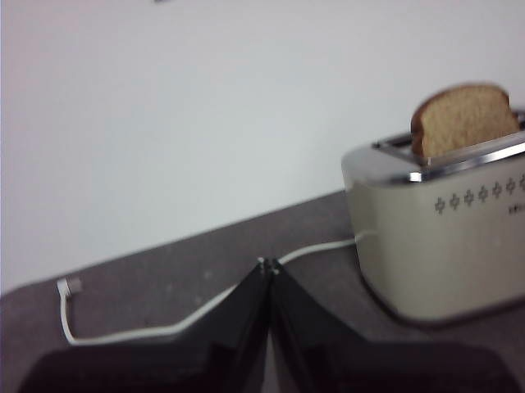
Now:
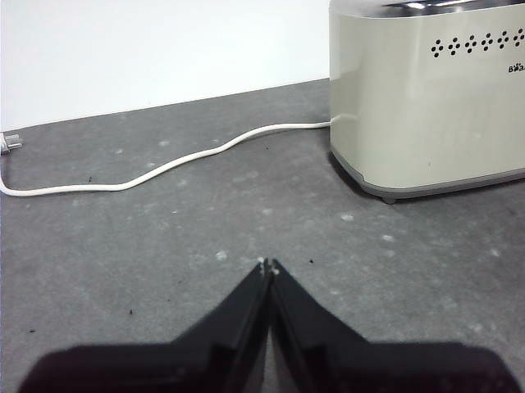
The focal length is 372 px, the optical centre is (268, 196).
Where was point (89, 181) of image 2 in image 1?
[146, 324]
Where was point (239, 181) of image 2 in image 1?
hidden
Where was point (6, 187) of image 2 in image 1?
[73, 337]
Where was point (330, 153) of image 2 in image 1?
[361, 278]
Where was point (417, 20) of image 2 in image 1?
[418, 185]
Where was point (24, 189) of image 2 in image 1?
[88, 338]
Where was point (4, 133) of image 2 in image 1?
[67, 277]
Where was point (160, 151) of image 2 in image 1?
[205, 284]
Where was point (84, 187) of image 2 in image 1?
[142, 332]
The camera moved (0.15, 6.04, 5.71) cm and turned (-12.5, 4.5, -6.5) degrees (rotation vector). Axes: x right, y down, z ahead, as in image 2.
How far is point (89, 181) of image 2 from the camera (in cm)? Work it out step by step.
Same point in image 1: (146, 324)
Lens distortion: small
Without the rotation = (146, 324) rotated by (12.5, -4.5, 6.5) degrees = (110, 225)
Shift in y = 225 - 181 = 44 px
Pixels from centre = 225 - 196 = 29 px
Depth = (focal length · move down - pixels from centre · move ahead) / shift = (372 · 6.04 - 29 · 5.71) / 44 = (2246.88 - 165.59) / 44 = 2081.29 / 44 = 47.3 cm
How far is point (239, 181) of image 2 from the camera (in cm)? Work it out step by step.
Same point in image 1: hidden, so can't triangulate
Depth by eye ≈ 43.6 cm
